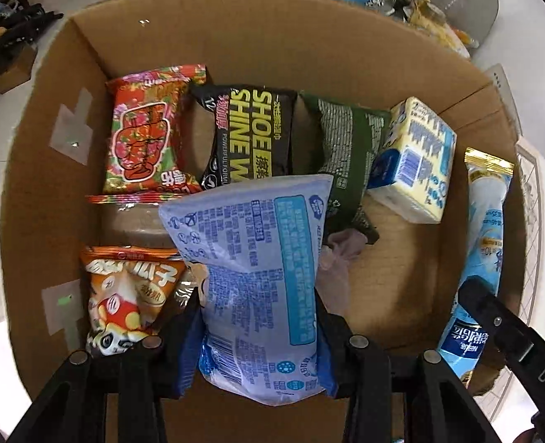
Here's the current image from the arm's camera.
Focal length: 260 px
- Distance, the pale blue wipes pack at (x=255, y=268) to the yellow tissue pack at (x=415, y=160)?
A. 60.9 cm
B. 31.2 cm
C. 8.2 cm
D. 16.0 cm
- D.
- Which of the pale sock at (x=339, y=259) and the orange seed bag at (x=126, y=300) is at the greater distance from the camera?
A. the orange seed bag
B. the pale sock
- B.
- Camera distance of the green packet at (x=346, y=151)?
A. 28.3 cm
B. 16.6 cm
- B.
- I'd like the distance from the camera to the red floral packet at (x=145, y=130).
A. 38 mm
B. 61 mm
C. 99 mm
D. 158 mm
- D.
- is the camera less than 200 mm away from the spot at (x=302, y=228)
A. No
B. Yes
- B.
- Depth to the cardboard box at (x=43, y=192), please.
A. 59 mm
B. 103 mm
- B.
